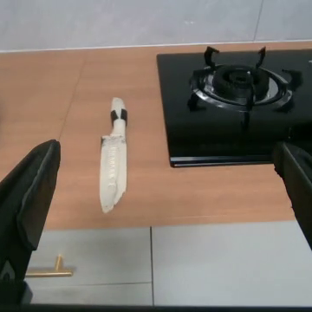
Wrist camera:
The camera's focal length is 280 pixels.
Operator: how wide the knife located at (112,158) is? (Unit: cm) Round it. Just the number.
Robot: 4
